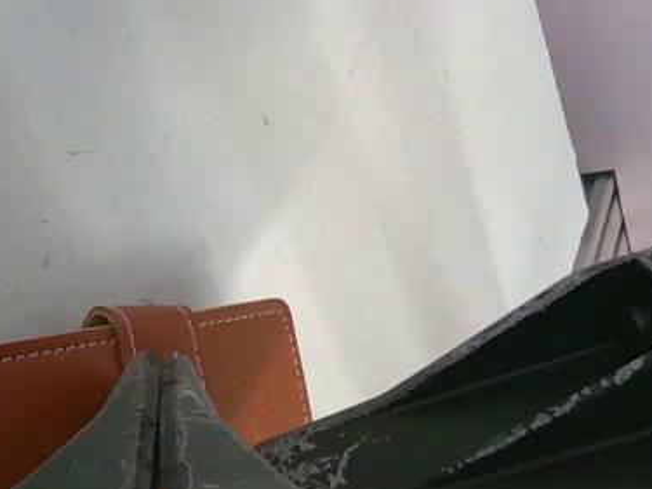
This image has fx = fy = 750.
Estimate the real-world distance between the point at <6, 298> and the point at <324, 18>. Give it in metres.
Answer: 0.165
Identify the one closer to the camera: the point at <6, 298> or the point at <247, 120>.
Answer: point at <6, 298>
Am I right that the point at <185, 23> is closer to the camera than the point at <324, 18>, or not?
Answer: yes
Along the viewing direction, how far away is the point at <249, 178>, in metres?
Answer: 0.219
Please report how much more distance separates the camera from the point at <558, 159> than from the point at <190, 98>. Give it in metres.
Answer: 0.300
